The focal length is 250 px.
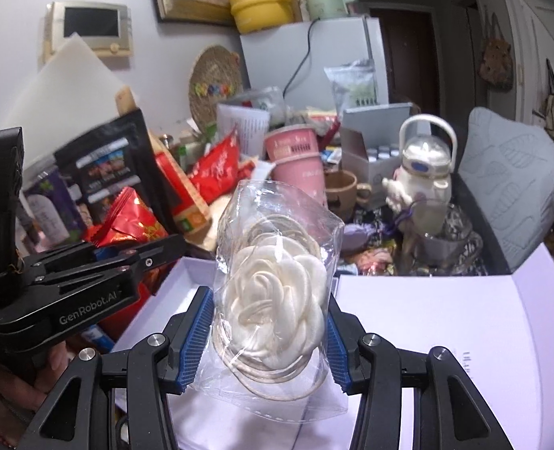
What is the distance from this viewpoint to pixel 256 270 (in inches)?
4.36

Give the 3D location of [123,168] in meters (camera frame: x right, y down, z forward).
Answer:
(-0.202, -0.076, 0.273)

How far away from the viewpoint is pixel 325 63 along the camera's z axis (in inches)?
27.67

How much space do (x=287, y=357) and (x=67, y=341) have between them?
0.994 ft

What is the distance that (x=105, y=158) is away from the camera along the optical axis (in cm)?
26.1

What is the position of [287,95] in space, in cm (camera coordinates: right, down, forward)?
(4.3, -47.9, 81.5)

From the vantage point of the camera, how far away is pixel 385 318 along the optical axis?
20.3 centimetres

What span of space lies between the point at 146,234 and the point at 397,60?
383.3cm

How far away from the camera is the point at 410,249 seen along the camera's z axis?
262 millimetres

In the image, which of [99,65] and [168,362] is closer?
[168,362]

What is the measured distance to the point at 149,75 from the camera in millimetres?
490

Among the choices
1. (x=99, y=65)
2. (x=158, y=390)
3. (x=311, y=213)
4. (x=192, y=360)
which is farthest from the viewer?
(x=99, y=65)

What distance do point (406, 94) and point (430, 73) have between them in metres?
0.543

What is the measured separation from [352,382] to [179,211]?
308 millimetres

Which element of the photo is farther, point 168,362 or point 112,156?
point 112,156

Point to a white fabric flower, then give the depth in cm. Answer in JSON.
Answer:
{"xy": [277, 302], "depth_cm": 10.0}

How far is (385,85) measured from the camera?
2.214 feet

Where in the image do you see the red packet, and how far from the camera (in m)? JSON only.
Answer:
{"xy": [130, 222], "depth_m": 0.149}

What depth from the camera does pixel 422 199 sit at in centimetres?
30.6
